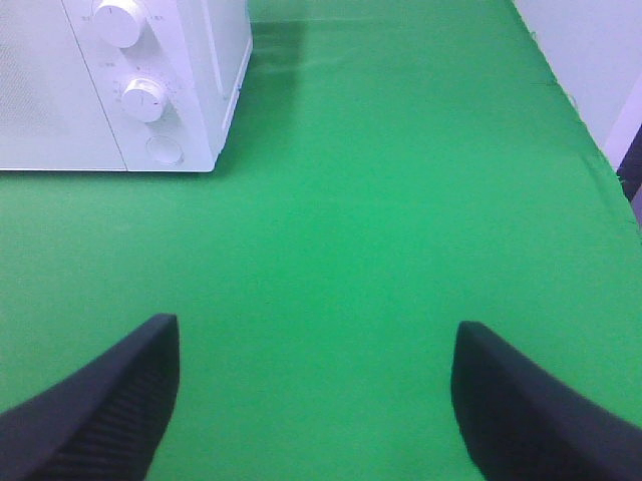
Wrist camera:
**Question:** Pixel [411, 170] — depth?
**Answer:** The camera is 540 mm from pixel [411, 170].

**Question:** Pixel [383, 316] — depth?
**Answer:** The camera is 412 mm from pixel [383, 316].

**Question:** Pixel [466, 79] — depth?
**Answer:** The camera is 660 mm from pixel [466, 79].

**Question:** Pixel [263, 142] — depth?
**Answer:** The camera is 582 mm from pixel [263, 142].

